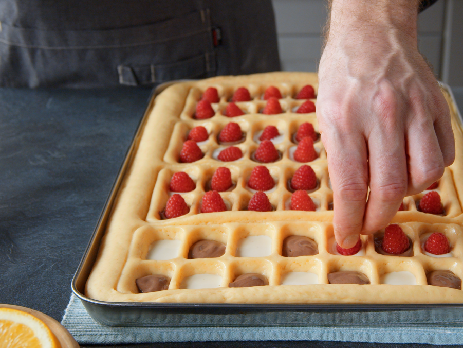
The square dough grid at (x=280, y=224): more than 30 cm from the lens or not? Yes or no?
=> yes
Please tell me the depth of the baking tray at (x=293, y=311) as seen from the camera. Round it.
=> 50 cm
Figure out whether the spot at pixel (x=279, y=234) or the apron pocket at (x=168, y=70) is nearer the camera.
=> the spot at pixel (x=279, y=234)
